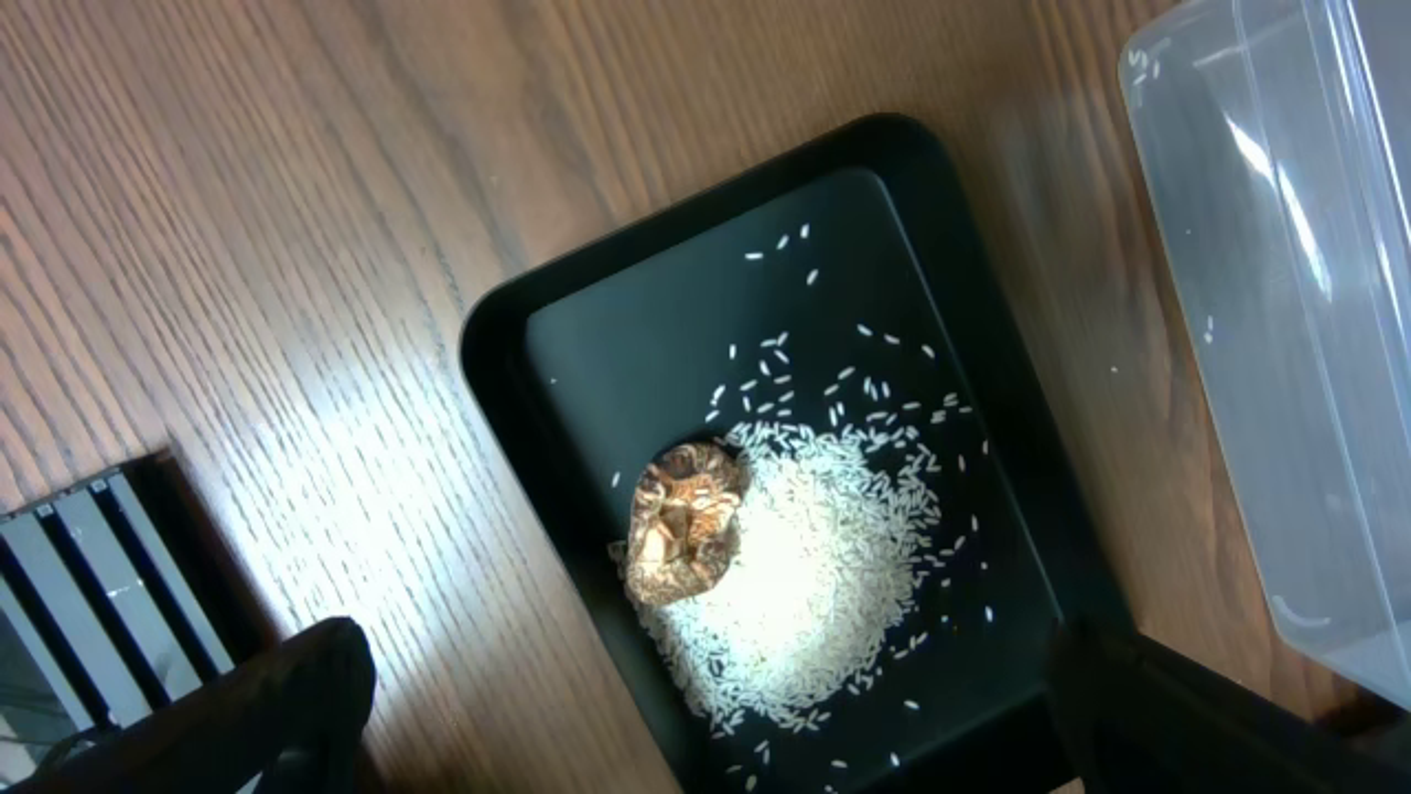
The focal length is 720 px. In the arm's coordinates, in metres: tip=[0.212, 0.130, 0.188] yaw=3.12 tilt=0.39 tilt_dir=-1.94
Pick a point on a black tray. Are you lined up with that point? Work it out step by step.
Black tray: at (600, 338)
Going straight down, the gripper lands at: (639, 437)
Error right in the image ~ -0.015 m
Error up in the image ~ 0.040 m
Image right, in the arm's axes = (cos(yaw), sin(yaw)) = (cos(3.12), sin(3.12)) = (-1.000, 0.022)
Image up, in the arm's axes = (-sin(yaw), cos(yaw)) = (-0.022, -1.000)
Move = error right * image right + error up * image up = -0.015 * (-1.000, 0.022) + 0.040 * (-0.022, -1.000) = (0.014, -0.040) m
Goal = tip + move = (0.212, 0.130) + (0.014, -0.040) = (0.226, 0.090) m
Distance to move = sqrt(0.014**2 + (-0.040)**2) = 0.042 m
Lined up (within 0.02 m)? 0.042 >= 0.02, so no
